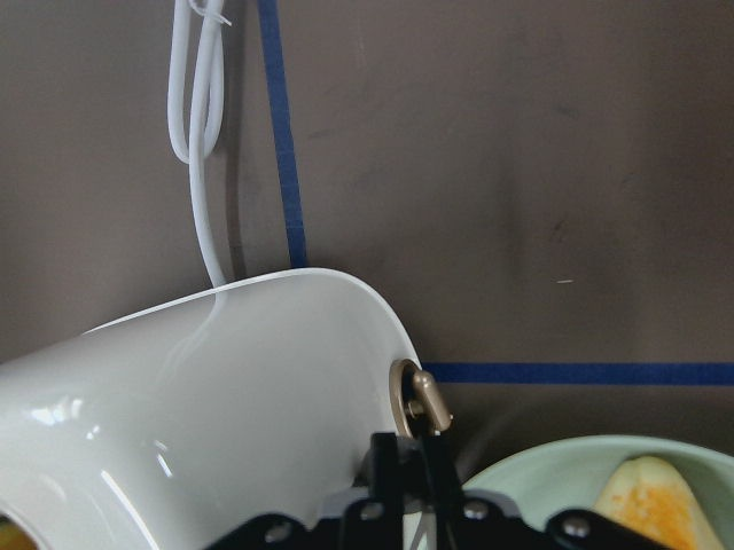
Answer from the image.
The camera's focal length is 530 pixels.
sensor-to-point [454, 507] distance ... 4.6 inches.
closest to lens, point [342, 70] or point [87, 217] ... Point [342, 70].
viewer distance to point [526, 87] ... 8.7 inches.
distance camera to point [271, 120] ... 10.3 inches.
